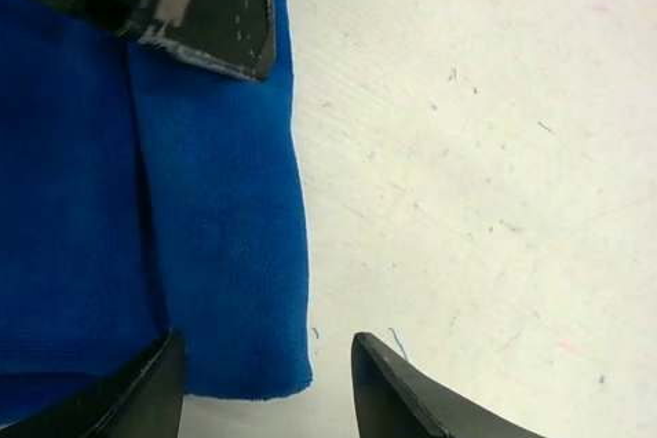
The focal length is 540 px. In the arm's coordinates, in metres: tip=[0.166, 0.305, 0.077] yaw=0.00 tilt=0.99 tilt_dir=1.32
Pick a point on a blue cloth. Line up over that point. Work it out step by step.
Blue cloth: at (48, 196)
Going straight down, the gripper lands at: (246, 343)
Gap right in the picture ≈ -0.059 m
Gap up in the picture ≈ 0.048 m
Picture right, in the arm's axes = (cos(yaw), sin(yaw)) = (cos(0.00), sin(0.00)) = (1.000, 0.000)
Picture up, in the arm's axes = (-sin(yaw), cos(yaw)) = (0.000, 1.000)
Move = gap right × picture right + gap up × picture up = -0.059 × (1.000, 0.000) + 0.048 × (0.000, 1.000) = (-0.059, 0.048) m
Goal = tip + move = (0.166, 0.305) + (-0.059, 0.048) = (0.107, 0.353) m
Length of the move = √((-0.059)² + 0.048²) = 0.076 m
Lined up already (within 0.02 m)? 0.076 ≥ 0.02, so no
